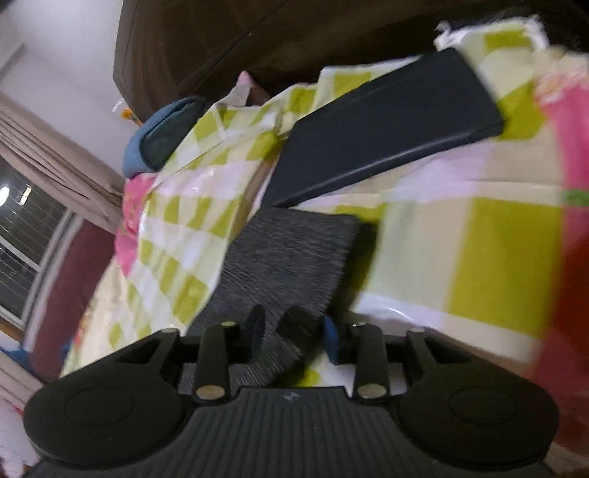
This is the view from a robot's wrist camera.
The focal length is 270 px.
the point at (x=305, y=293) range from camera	141 millimetres
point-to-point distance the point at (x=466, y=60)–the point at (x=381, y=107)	95 millimetres
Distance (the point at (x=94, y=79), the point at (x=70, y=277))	1546 millimetres
